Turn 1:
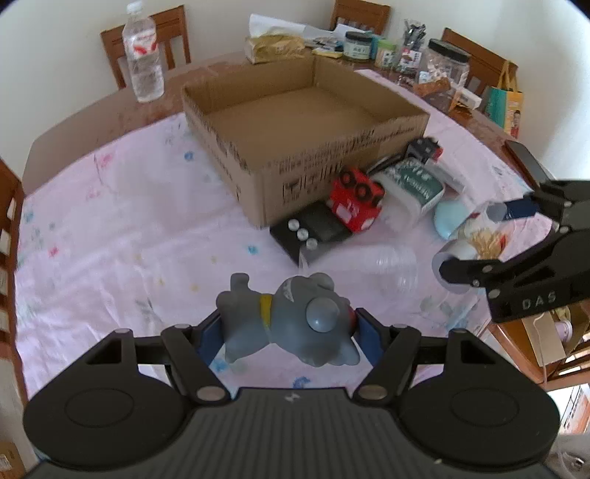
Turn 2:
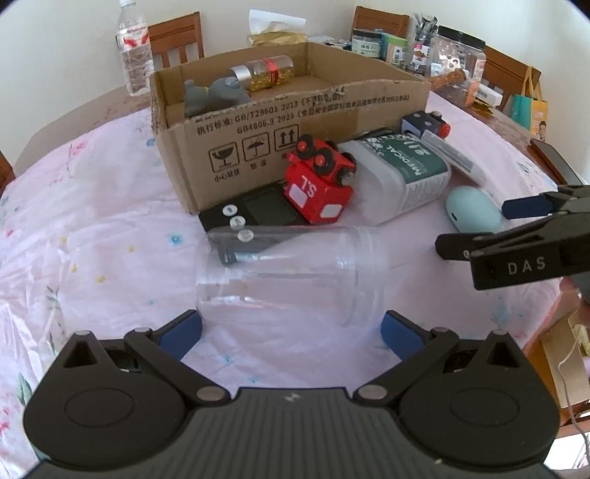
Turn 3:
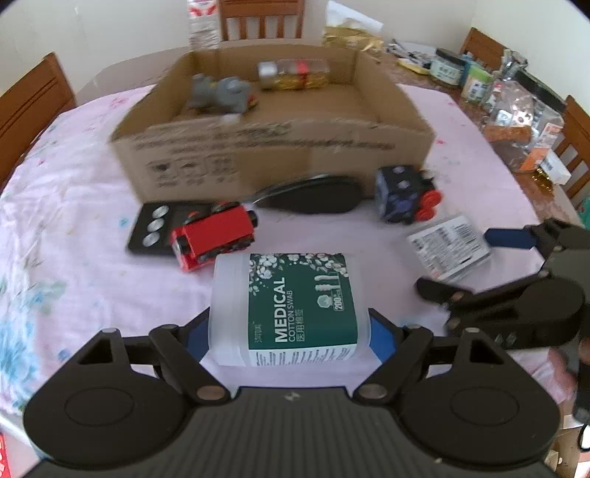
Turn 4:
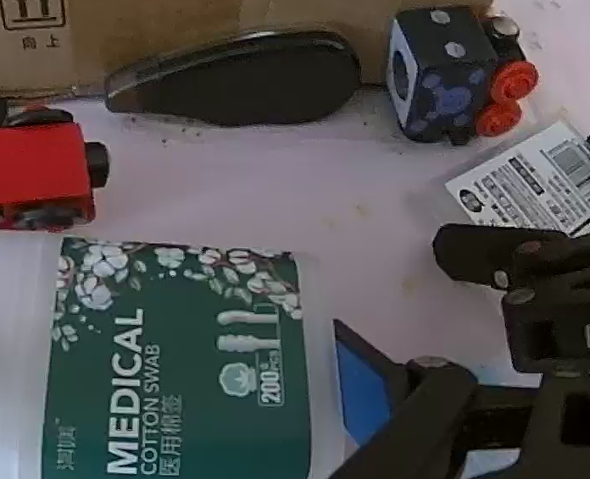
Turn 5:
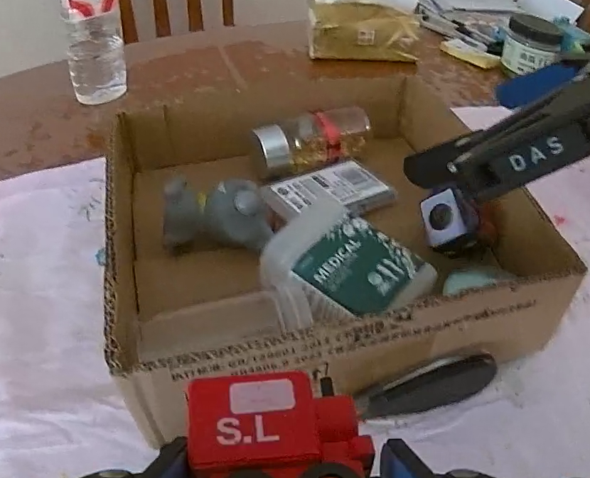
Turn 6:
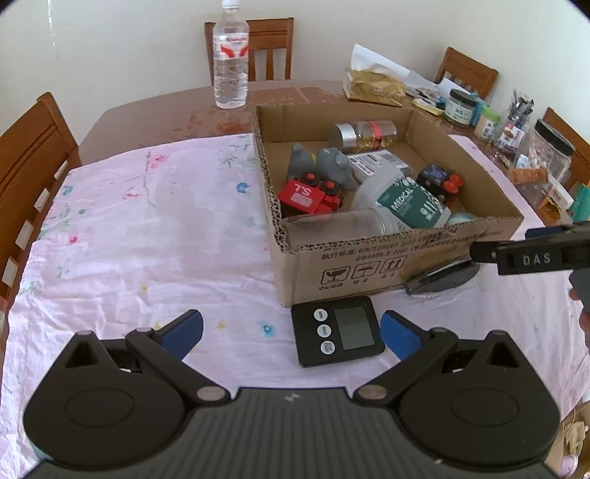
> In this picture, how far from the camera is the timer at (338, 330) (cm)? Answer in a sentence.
The z-distance from the camera to the timer at (338, 330) is 20.3 cm.
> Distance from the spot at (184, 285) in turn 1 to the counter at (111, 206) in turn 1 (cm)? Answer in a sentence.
The distance from the counter at (111, 206) in turn 1 to the spot at (184, 285) in turn 1 is 15.4 cm.
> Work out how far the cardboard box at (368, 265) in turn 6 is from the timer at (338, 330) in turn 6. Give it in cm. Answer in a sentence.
In the real scene, the cardboard box at (368, 265) in turn 6 and the timer at (338, 330) in turn 6 are separated by 5.6 cm, point to point.
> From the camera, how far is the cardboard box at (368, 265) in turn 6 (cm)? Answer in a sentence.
From the look of it, the cardboard box at (368, 265) in turn 6 is 19.1 cm from the camera.
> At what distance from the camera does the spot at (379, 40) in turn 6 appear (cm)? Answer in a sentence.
The estimated depth of the spot at (379, 40) in turn 6 from the camera is 104.1 cm.
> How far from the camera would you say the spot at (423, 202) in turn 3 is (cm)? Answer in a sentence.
Seen from the camera, the spot at (423, 202) in turn 3 lies at a depth of 19.3 cm.
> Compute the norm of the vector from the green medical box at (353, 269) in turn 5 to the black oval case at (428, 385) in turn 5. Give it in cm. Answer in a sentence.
The actual distance between the green medical box at (353, 269) in turn 5 and the black oval case at (428, 385) in turn 5 is close to 7.3 cm.
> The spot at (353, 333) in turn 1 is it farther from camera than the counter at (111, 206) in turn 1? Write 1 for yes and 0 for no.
0
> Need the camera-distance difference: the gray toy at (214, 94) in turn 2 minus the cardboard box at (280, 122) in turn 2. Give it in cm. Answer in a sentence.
The depth of the gray toy at (214, 94) in turn 2 exceeds that of the cardboard box at (280, 122) in turn 2 by 6.8 cm.
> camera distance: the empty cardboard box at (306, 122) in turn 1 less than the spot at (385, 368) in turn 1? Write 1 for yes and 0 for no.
0
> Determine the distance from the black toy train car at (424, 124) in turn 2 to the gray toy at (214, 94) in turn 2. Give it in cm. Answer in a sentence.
The distance separating the black toy train car at (424, 124) in turn 2 and the gray toy at (214, 94) in turn 2 is roughly 20.8 cm.
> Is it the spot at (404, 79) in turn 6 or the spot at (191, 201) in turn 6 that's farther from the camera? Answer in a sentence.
Ranking the spot at (404, 79) in turn 6 and the spot at (191, 201) in turn 6 by depth, the farther comes out as the spot at (404, 79) in turn 6.
